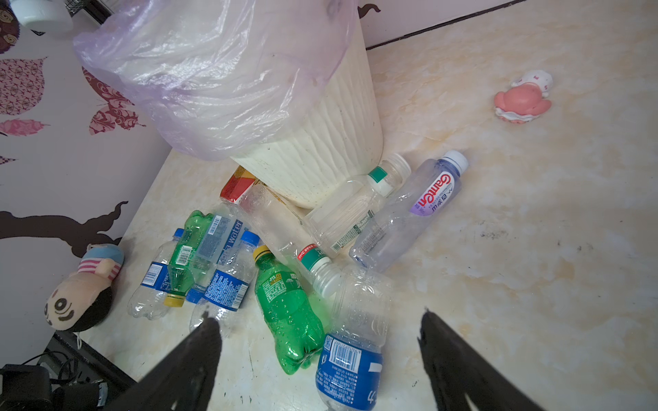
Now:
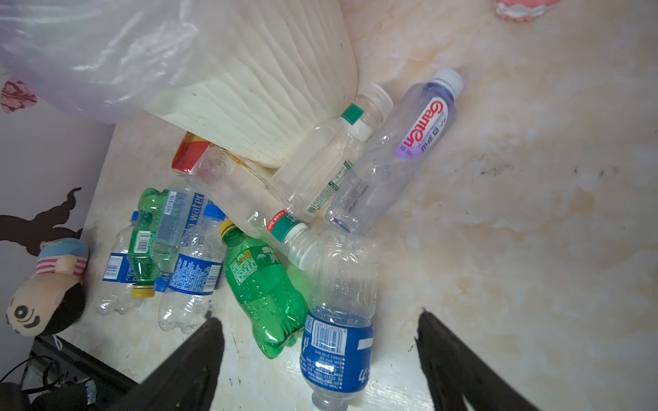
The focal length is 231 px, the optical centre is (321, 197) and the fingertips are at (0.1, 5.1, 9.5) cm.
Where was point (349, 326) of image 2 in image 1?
[363, 348]
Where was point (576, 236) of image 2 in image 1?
[560, 299]
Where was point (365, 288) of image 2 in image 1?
[379, 318]
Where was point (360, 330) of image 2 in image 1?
[372, 354]
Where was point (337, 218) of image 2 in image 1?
[359, 255]
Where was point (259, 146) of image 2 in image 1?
[300, 189]
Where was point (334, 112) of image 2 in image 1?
[363, 171]
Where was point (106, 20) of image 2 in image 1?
[240, 106]
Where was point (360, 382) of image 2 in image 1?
[368, 402]
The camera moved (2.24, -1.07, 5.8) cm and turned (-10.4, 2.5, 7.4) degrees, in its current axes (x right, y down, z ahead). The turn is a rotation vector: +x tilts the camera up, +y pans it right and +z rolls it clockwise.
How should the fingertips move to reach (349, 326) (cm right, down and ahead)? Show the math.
Same point in image 1: (363, 348)
Lens distortion: small
Without the rotation = (363, 348) rotated by (10.4, -2.5, -7.4) degrees = (364, 288)
Shift in y = 288 - 326 = -38 px
Pixels from centre = 288 - 197 = 91 px
Depth = (focal length * move down - pixels from centre * move ahead) / shift = (231 * (-1.07) - 91 * 5.8) / (-38) = (-247.17 - 527.8) / (-38) = -774.97 / (-38) = 20.4 cm
Right of the camera ~ 2.5 cm
Down from the camera ~ 10.6 cm
From the fingertips = (right, down, depth) - fingertips = (2.5, 10.6, 20.4) - (0.1, 5.1, 9.5) = (2.4, 5.5, 10.9) cm
Between the fingers? no
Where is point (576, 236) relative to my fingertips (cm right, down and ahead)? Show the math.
Same point in image 1: (560, 299)
Lens distortion: small
Without the rotation = (560, 299) rotated by (10.4, -2.5, -7.4) degrees = (537, 222)
Shift in x = 537 - 576 = -39 px
Pixels from centre = 537 - 321 = 216 px
Depth = (focal length * move right - pixels from centre * move ahead) / shift = (231 * 2.24 - 216 * 5.8) / (-39) = (517.44 - 1252.8) / (-39) = -735.36 / (-39) = 18.9 cm
Right of the camera ~ 21.0 cm
Down from the camera ~ 3.0 cm
From the fingertips = (right, down, depth) - fingertips = (21.0, 3.0, 18.9) - (0.1, 5.1, 9.5) = (20.9, -2.1, 9.4) cm
Between the fingers? no
